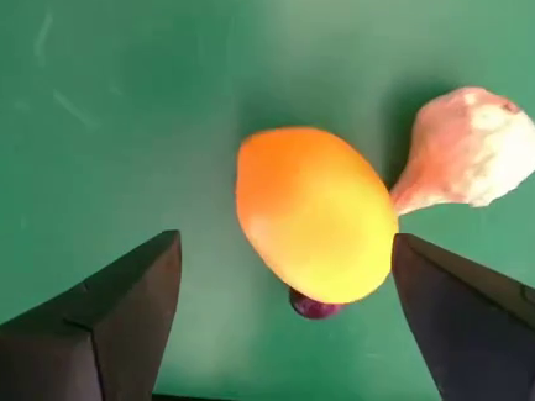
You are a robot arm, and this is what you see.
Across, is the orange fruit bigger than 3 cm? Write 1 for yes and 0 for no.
1
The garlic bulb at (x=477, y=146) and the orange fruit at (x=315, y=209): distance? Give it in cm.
6.4
